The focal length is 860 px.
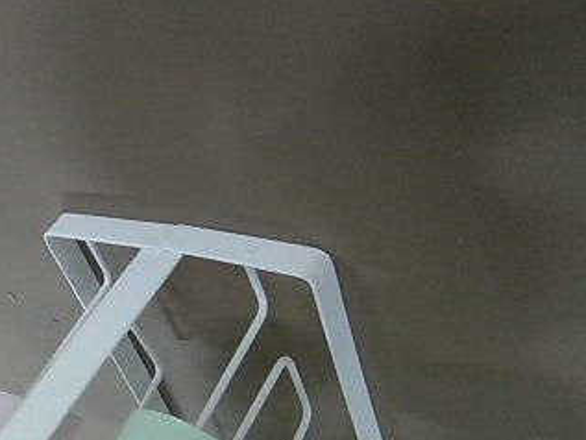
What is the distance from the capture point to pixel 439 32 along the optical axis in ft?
0.762

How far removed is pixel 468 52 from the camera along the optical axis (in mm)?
232

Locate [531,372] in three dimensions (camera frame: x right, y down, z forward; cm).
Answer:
(7.9, 5.1, 29.8)

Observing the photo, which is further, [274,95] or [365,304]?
[365,304]

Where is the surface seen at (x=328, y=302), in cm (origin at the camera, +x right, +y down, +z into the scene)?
(1.2, 2.9, 30.6)

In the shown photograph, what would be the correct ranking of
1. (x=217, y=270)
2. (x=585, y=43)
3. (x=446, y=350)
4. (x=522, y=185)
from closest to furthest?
(x=585, y=43) < (x=522, y=185) < (x=446, y=350) < (x=217, y=270)

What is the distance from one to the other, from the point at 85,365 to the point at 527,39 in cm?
16.6

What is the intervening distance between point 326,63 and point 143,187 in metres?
0.104

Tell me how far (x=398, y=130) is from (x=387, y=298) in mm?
72

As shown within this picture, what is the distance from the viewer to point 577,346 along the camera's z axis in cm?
28.2

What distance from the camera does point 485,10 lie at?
8.77 inches

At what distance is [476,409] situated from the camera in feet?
1.063

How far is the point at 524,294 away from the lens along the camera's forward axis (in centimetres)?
27.7

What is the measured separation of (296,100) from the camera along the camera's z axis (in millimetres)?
267

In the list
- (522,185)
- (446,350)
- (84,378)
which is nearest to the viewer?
(522,185)

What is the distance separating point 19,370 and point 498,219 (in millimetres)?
335

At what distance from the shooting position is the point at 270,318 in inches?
13.56

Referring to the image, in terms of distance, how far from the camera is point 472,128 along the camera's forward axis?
0.246 metres

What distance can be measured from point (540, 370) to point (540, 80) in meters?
0.110

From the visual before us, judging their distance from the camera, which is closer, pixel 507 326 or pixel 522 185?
pixel 522 185

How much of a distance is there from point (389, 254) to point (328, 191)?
30mm

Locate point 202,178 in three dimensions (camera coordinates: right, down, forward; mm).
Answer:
(-32, -15, 309)

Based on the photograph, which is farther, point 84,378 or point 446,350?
point 446,350
